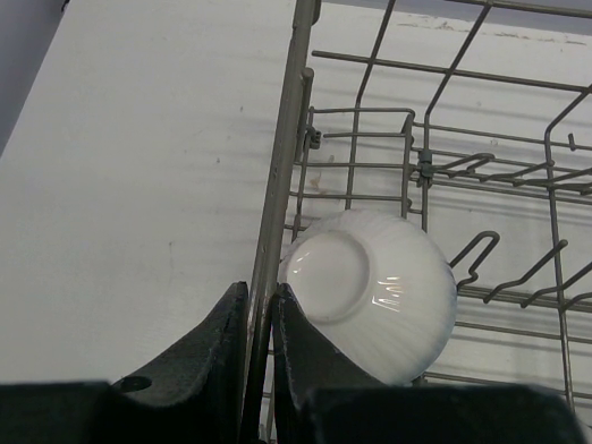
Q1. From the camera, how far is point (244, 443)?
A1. 107 mm.

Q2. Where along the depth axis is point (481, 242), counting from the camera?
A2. 341 mm.

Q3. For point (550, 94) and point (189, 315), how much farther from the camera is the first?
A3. 79 mm.

